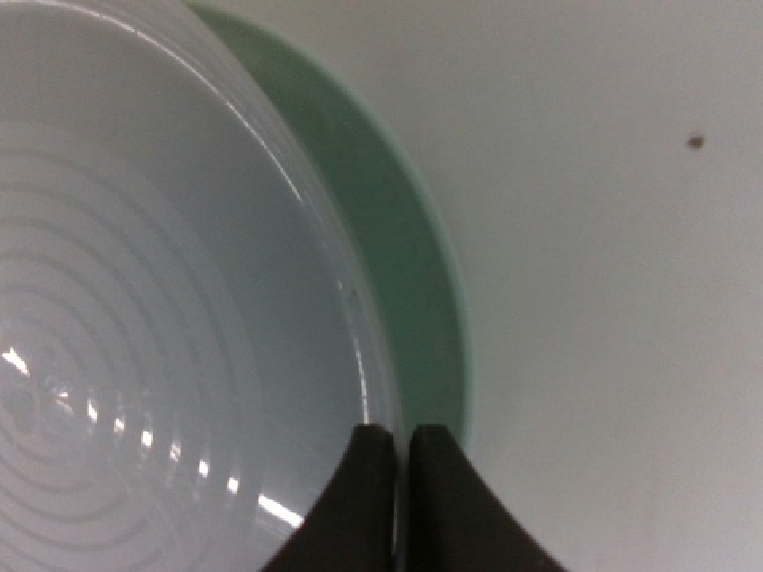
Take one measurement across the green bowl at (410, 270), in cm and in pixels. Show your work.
Real size ~ 10.7 cm
Opposite edges: (272, 36), (465, 410)
Size in pixels = sqrt((465 - 272)**2 + (410 - 36)**2) = 421 px
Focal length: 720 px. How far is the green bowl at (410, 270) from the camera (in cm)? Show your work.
Distance from the camera = focal length * real size / size in pixels = 720 * 10.7 / 421 = 18.3 cm
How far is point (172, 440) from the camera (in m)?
0.146
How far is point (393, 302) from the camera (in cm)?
18.1
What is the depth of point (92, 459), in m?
0.150
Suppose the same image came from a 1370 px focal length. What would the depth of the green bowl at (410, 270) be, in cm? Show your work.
Distance from the camera = focal length * real size / size in pixels = 1370 * 10.7 / 421 = 34.8 cm
